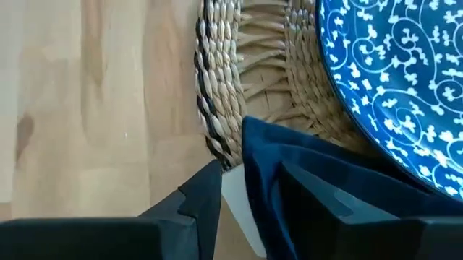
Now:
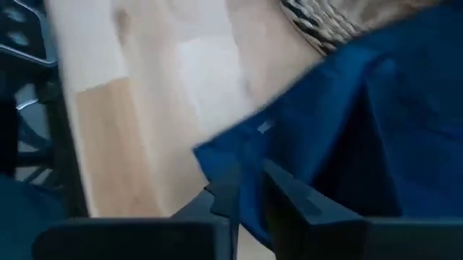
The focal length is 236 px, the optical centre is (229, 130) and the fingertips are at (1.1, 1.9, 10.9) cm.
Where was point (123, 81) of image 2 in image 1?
[7, 205]
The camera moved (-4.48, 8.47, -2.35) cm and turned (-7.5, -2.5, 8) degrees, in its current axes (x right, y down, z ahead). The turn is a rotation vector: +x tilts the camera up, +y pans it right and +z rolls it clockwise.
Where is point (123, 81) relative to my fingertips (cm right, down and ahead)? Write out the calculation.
Same point in image 1: (7, 205)
Lens distortion: small
With the camera's turn undone = (7, 205) rotated by (7.5, 2.5, -8) degrees = (43, 197)
Disparity in y = 197 - 81 = 116 px
Pixels from centre = 197 - 130 = 67 px
Depth = (focal length * move down - pixels from centre * move ahead) / disparity = (236 * 8.47 - 67 * (-2.35)) / 116 = (1998.92 - (-157.45)) / 116 = 2156.37 / 116 = 18.6 cm
Right of the camera = (x - centre x) * depth / focal length = (123 - 229) * 18.6 / 236 = -8.4 cm
Down from the camera = (y - centre y) * depth / focal length = (81 - 130) * 18.6 / 236 = -3.9 cm
From the fingertips = (right, down, depth) - fingertips = (-8.4, -3.9, 18.6) - (1.1, 1.9, 10.9) = (-9.5, -5.8, 7.7) cm
Would closing now pinch that exact spot? no
